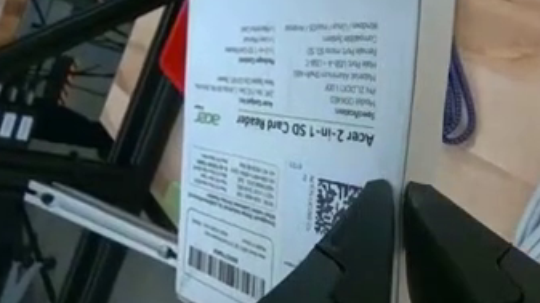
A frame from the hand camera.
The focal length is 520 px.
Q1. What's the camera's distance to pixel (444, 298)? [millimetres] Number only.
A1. 76

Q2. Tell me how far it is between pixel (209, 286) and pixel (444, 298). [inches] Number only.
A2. 3.6

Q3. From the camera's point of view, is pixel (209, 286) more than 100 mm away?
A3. yes

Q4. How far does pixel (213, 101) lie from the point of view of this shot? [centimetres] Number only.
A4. 15.0

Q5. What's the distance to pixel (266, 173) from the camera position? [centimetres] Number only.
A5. 13.5

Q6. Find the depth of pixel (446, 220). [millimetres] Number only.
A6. 84

